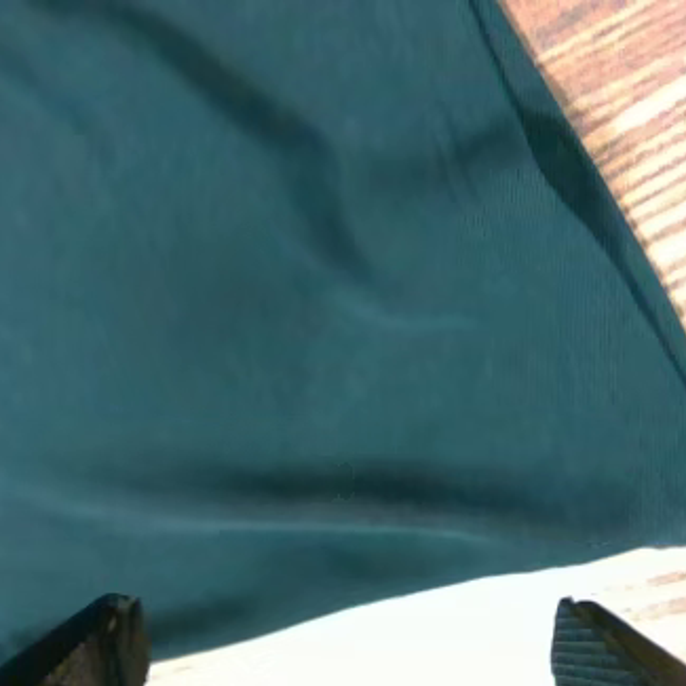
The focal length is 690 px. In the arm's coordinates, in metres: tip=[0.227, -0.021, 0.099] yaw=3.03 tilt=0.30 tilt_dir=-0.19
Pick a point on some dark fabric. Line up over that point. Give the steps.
Dark fabric: at (178, 319)
Going straight down, the gripper lands at: (469, 352)
Error right in the picture ≈ -0.094 m
Error up in the picture ≈ 0.000 m
Picture right, in the arm's axes = (cos(yaw), sin(yaw)) = (cos(3.03), sin(3.03)) = (-0.994, 0.111)
Picture up, in the arm's axes = (-sin(yaw), cos(yaw)) = (-0.111, -0.994)
Move = error right × picture right + error up × picture up = -0.094 × (-0.994, 0.111) + 0.000 × (-0.111, -0.994) = (0.093, -0.010) m
Goal = tip + move = (0.227, -0.021) + (0.093, -0.010) = (0.320, -0.031) m
Length of the move = √(0.093² + (-0.010)²) = 0.094 m
Lined up to begin with (within 0.02 m)? 0.094 ≥ 0.02, so no
